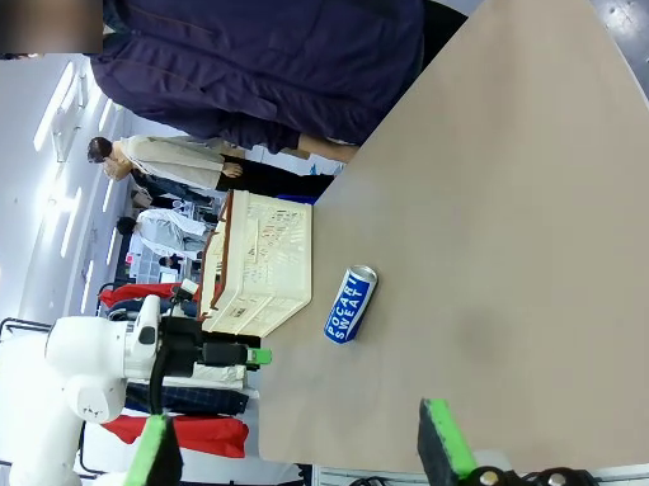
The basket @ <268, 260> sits 100.4 centimetres from the camera.
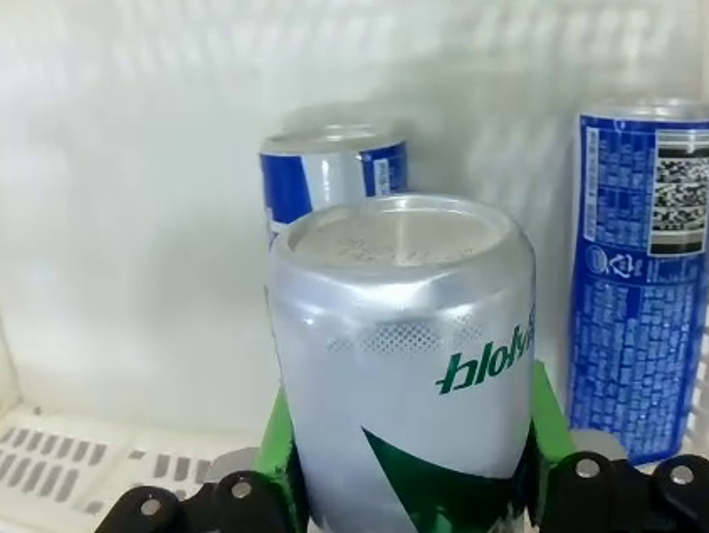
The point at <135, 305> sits 28.5 centimetres from the camera.
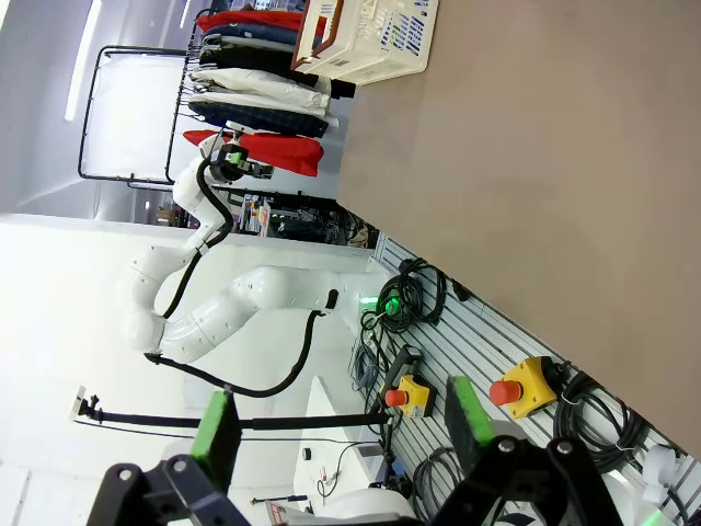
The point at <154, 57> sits 226.2 centimetres from the camera.
